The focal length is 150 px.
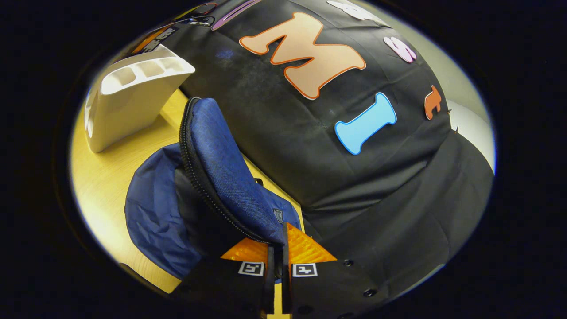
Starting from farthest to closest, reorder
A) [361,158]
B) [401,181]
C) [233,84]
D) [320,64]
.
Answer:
[401,181]
[361,158]
[233,84]
[320,64]

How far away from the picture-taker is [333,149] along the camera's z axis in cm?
53.7

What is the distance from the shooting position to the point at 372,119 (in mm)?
470

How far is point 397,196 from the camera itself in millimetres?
648

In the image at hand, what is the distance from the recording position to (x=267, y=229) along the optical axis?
93mm

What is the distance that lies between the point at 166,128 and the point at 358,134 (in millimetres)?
656

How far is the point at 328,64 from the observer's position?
0.362m

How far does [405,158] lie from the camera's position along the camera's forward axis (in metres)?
0.562

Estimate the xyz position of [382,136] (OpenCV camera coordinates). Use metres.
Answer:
(0.425, -0.134, 0.505)

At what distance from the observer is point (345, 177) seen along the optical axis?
0.597 meters

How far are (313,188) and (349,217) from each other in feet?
1.134

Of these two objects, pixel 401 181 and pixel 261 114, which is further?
pixel 401 181

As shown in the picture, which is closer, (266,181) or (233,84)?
(233,84)

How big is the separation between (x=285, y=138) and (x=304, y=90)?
21.4cm

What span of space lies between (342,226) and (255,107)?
0.841 metres

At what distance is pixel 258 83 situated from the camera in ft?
1.376

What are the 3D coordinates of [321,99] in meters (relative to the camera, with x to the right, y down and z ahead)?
(0.130, -0.255, 0.443)

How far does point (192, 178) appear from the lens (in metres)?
0.069

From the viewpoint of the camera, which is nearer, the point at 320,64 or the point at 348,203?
the point at 320,64

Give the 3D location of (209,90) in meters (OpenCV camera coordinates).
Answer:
(-0.292, -0.323, 0.429)

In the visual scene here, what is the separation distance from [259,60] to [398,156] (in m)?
0.780

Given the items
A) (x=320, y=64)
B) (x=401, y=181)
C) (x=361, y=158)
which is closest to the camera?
(x=320, y=64)

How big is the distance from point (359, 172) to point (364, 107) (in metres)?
0.322
